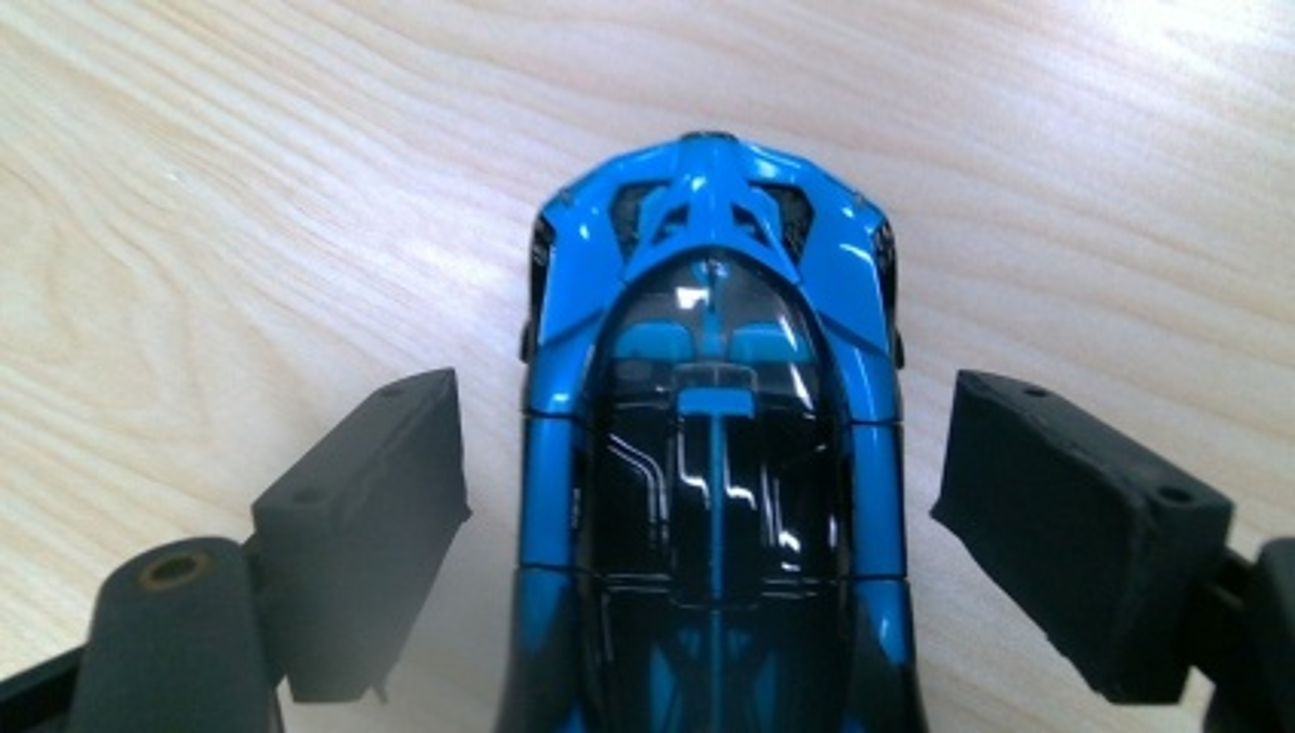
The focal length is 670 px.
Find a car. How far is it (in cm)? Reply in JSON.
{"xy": [713, 615], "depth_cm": 8.3}
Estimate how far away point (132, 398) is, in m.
0.143
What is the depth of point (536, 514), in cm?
8.7
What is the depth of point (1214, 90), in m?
0.153
